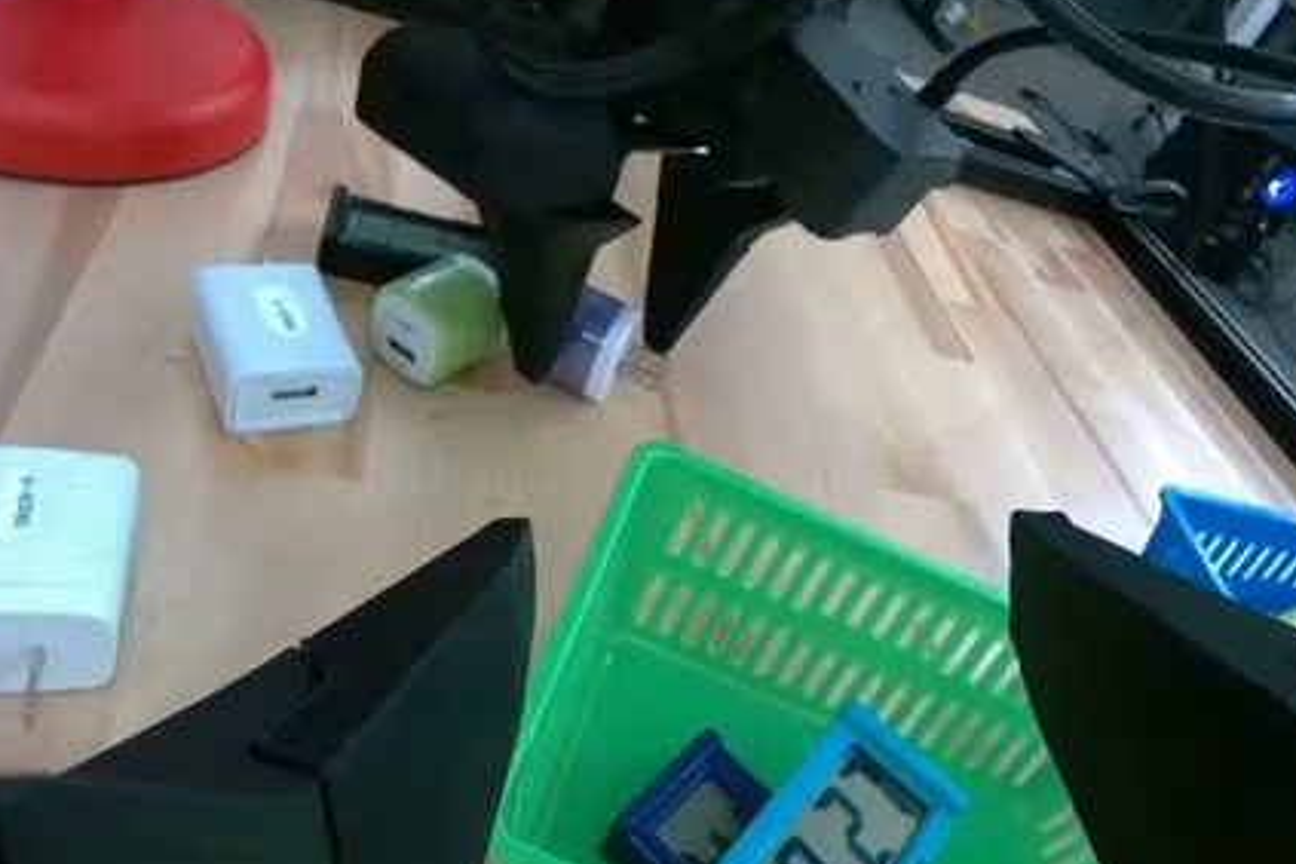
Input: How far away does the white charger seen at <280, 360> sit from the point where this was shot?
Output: 26.9 cm
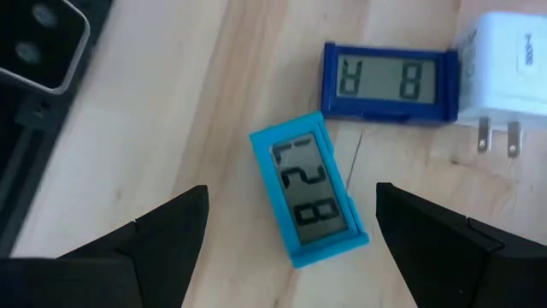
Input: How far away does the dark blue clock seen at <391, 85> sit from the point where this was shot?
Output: 13.2 cm
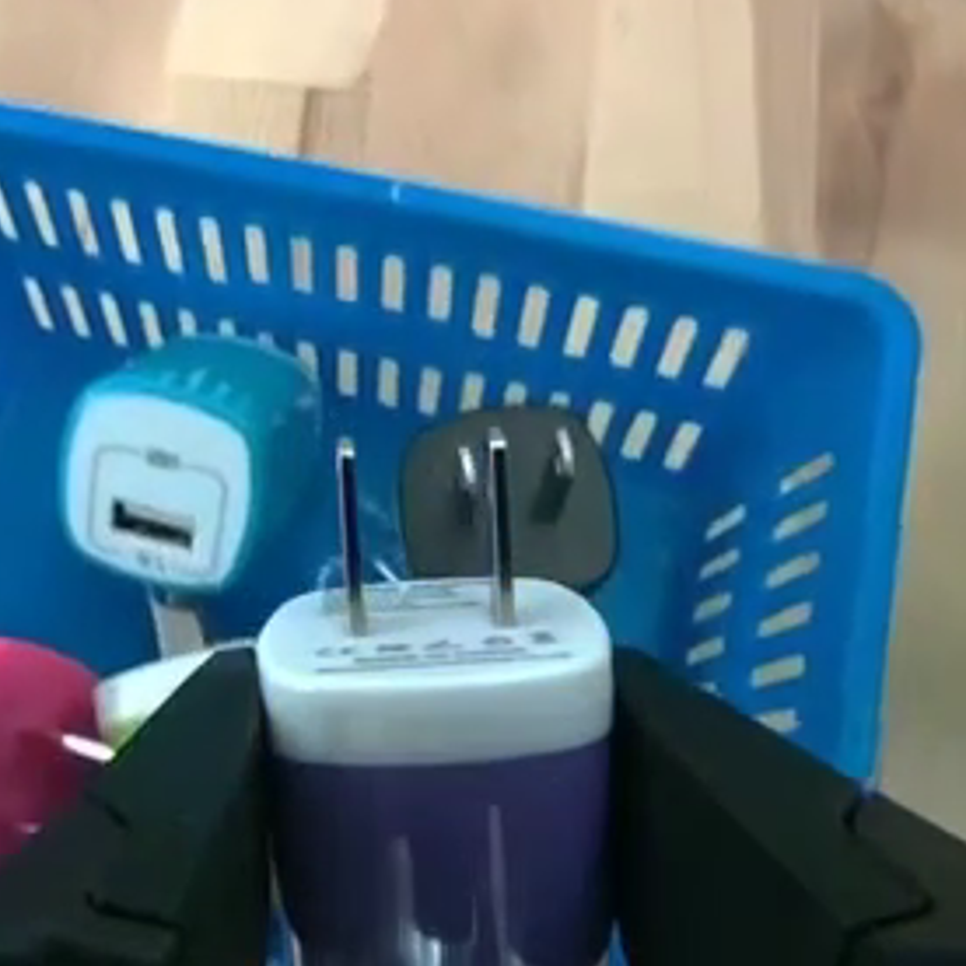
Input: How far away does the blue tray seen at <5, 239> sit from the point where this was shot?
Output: 18.3 cm
